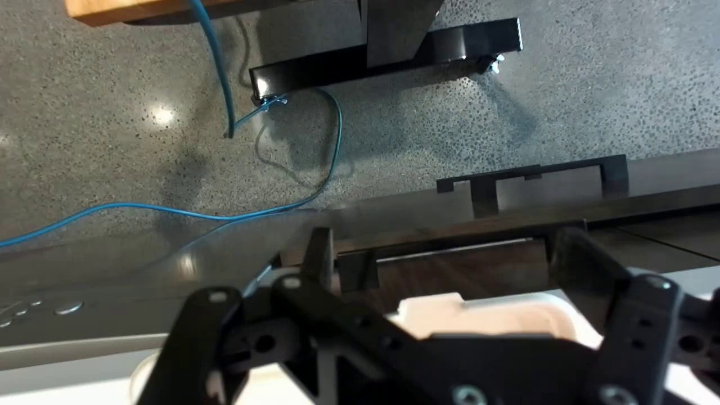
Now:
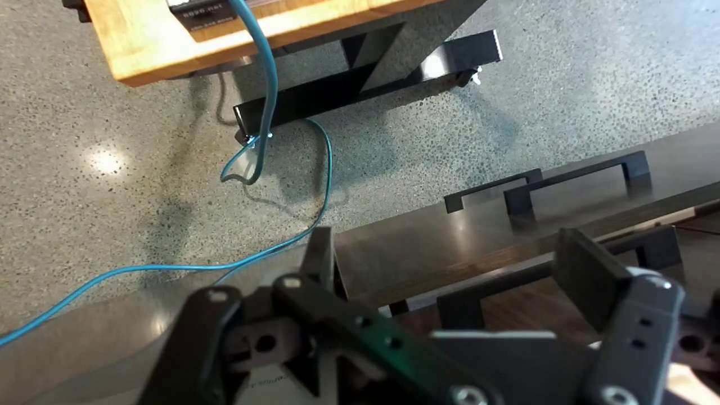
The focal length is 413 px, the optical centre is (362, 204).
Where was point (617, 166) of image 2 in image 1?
[595, 167]
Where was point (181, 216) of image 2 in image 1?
[196, 168]
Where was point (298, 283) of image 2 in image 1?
on the gripper
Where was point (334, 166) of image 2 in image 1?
[343, 139]
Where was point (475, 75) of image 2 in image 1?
[494, 63]
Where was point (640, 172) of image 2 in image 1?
[618, 176]
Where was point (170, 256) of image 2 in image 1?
[182, 204]
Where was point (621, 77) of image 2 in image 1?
[658, 82]
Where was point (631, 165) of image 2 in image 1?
[608, 168]
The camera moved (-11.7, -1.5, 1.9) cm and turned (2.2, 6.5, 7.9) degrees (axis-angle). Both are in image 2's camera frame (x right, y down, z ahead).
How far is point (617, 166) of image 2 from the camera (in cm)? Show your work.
In image 1: (595, 167)
Lens distortion: small
Without the rotation = (595, 167) rotated by (-2.2, -6.5, -7.9) degrees = (530, 158)
Shift in x = 530 - 617 = -87 px
Pixels from centre = 530 - 362 = 168 px
Depth = (focal length · move right - pixels from centre · move ahead) / shift = (413 · (-11.7) - 168 · 1.9) / (-87) = (-4832.1 - 319.2) / (-87) = -5151.3 / (-87) = 59.2 cm
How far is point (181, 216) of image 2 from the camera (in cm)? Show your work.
In image 1: (196, 168)
Lens distortion: small
Without the rotation = (196, 168) rotated by (-2.2, -6.5, -7.9) degrees = (137, 210)
Shift in x = 137 - 181 = -44 px
Pixels from centre = 137 - 362 = -225 px
Depth = (focal length · move right - pixels from centre · move ahead) / shift = (413 · (-11.7) - (-225) · 1.9) / (-44) = (-4832.1 - (-427.5)) / (-44) = -4404.6 / (-44) = 100.1 cm
